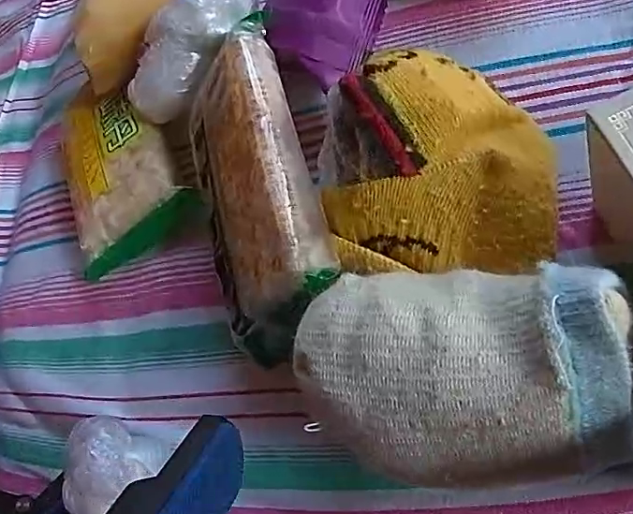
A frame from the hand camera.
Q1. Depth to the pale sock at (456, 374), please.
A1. 10.8 cm

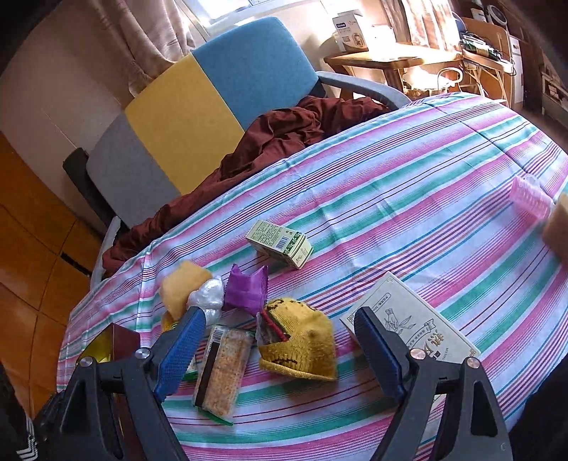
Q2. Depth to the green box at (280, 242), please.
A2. 23.0 cm

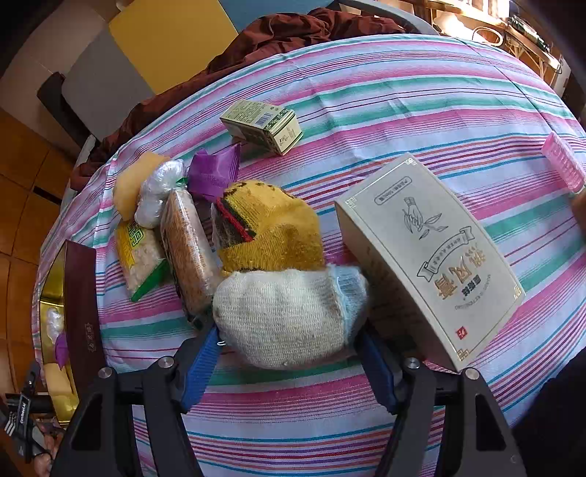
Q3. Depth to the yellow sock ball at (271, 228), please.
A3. 11.8 cm

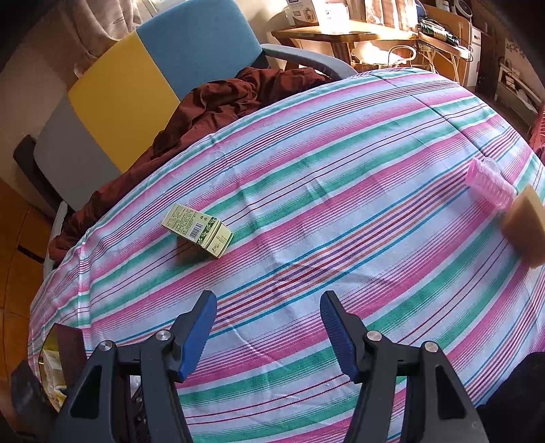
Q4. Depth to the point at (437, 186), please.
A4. 15.9 cm

